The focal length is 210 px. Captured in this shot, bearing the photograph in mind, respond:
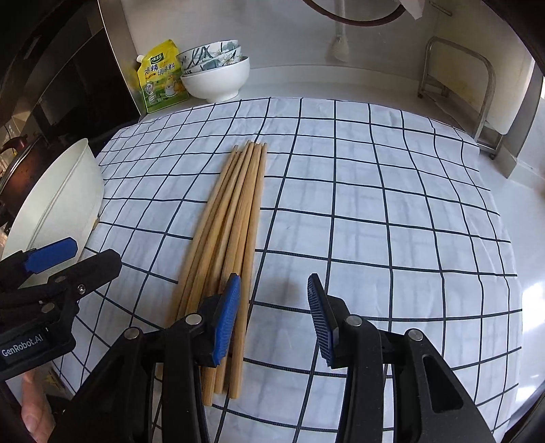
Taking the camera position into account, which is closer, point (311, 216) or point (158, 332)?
point (158, 332)

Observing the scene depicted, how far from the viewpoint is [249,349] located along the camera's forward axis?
0.116m

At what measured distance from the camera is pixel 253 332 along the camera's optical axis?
0.123 m

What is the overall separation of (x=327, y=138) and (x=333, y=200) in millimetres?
98

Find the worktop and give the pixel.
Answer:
[524,218]

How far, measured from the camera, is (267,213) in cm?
17.2

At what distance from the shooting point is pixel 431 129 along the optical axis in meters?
0.194

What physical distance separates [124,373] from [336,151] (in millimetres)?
244

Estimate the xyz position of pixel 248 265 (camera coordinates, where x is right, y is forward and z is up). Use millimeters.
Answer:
(-17, 145, -23)

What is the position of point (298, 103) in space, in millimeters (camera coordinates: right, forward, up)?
(34, 246, 176)

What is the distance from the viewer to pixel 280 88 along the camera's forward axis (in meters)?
0.347

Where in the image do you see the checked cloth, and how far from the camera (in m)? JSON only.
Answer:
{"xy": [374, 191], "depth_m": 0.173}

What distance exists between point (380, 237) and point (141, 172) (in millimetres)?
291

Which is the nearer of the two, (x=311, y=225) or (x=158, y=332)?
(x=158, y=332)

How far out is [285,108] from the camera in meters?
0.252

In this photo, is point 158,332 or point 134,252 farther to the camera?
point 134,252

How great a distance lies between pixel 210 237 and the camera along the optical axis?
6.05 inches

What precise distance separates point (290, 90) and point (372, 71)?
7.53 inches

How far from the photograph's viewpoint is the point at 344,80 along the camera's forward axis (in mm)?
341
